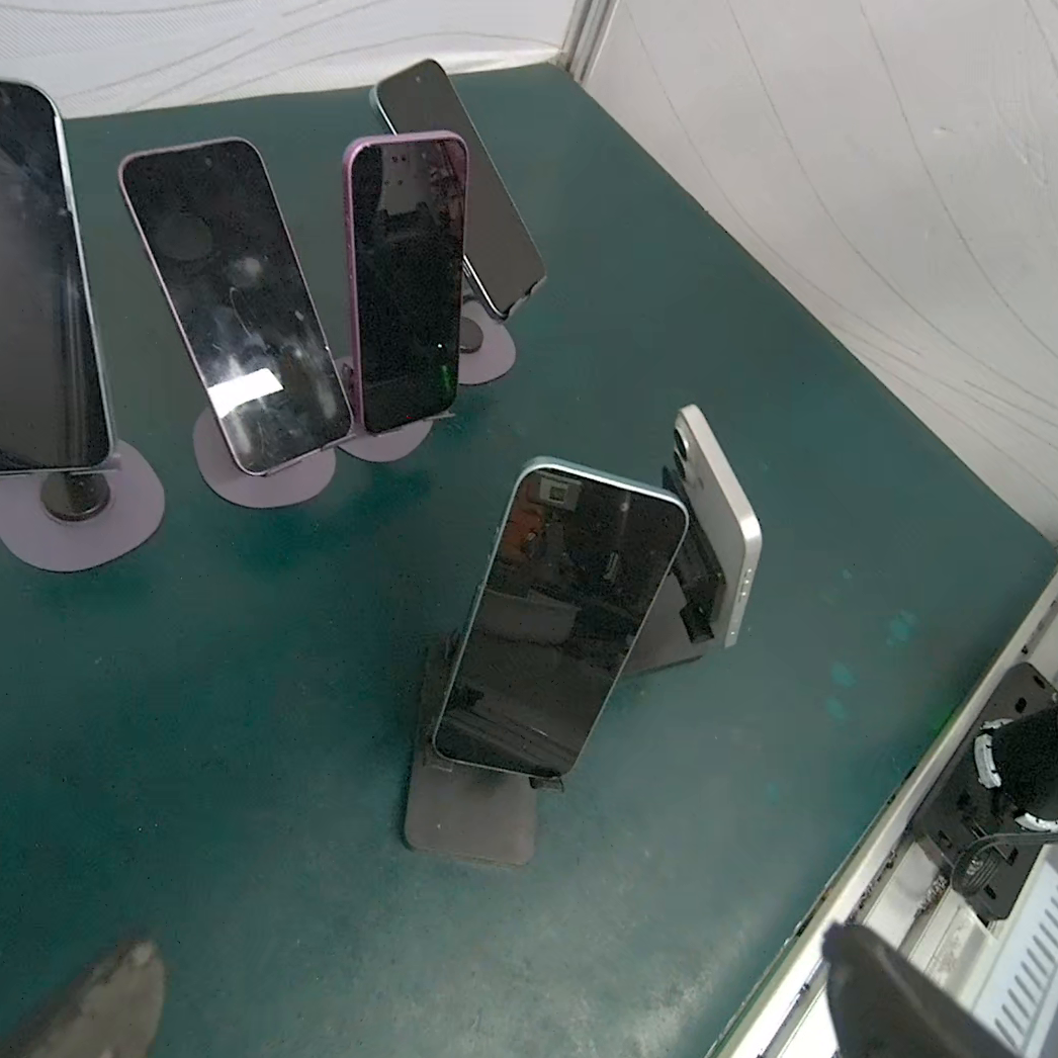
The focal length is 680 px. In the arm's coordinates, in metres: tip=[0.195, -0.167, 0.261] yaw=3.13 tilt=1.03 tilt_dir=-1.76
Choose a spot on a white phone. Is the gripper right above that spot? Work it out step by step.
White phone: at (709, 482)
Spot straight below the gripper: (325, 1007)
Offset right in the picture ≈ 0.130 m
Offset up in the picture ≈ 0.181 m
Picture right, in the arm's axes = (cos(yaw), sin(yaw)) = (cos(3.13), sin(3.13)) = (-1.000, 0.012)
Picture up, in the arm's axes = (-sin(yaw), cos(yaw)) = (-0.012, -1.000)
Move = offset right × picture right + offset up × picture up = 0.130 × (-1.000, 0.012) + 0.181 × (-0.012, -1.000) = (-0.132, -0.179) m
Target = tip + move = (0.195, -0.167) + (-0.132, -0.179) = (0.063, -0.346) m
Length of the move = √((-0.132)² + (-0.179)²) = 0.222 m
Lined up (within 0.02 m)? 0.222 ≥ 0.02, so no
